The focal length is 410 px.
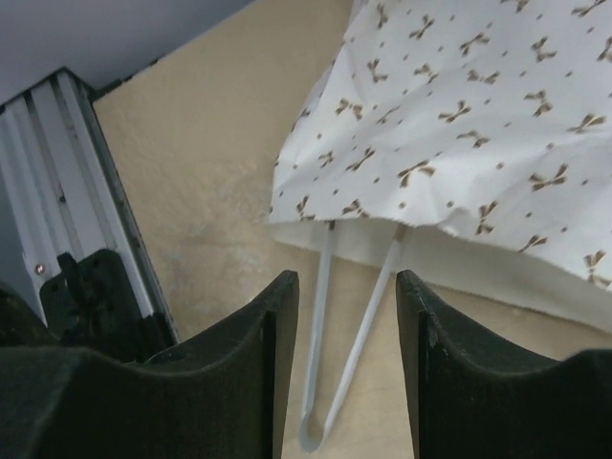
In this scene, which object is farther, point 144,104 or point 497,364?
point 144,104

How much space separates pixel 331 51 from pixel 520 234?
23.2 centimetres

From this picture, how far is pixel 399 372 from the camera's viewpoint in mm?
268

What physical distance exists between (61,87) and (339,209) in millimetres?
352

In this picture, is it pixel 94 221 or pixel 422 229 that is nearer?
pixel 422 229

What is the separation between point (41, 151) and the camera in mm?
403

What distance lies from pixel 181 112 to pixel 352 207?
23.7 cm

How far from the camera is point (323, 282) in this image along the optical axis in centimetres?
29.8

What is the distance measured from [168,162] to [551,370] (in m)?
0.363

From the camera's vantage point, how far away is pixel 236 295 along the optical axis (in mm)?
316

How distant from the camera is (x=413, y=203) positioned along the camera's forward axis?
0.638ft

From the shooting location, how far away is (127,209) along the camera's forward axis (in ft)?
1.214

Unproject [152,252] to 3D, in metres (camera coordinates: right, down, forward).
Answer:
(-0.122, 0.019, 0.347)

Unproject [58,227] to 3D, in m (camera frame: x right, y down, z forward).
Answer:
(-0.209, -0.002, 0.375)

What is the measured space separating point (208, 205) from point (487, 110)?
0.222 meters

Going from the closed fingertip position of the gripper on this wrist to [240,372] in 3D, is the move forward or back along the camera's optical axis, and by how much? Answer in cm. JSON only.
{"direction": "back", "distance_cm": 7.6}

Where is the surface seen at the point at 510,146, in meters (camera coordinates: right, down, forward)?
(0.102, -0.041, 0.197)

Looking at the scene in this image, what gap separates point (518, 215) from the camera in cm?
19.5

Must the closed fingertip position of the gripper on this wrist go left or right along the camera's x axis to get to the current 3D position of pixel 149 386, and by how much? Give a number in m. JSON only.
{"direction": "left", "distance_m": 0.032}

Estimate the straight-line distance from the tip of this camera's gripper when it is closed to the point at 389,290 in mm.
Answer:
144

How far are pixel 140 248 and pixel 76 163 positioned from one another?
0.345 ft

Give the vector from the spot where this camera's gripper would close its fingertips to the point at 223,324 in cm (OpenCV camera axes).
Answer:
(-3.4, 0.4, -5.1)

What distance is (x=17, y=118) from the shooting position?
422mm

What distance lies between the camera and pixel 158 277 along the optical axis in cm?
34.0

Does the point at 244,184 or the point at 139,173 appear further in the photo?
the point at 139,173

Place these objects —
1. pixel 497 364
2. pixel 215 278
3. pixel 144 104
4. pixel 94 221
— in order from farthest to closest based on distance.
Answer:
pixel 144 104 > pixel 94 221 > pixel 215 278 > pixel 497 364

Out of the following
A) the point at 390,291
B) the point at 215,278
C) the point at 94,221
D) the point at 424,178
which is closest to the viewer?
the point at 424,178
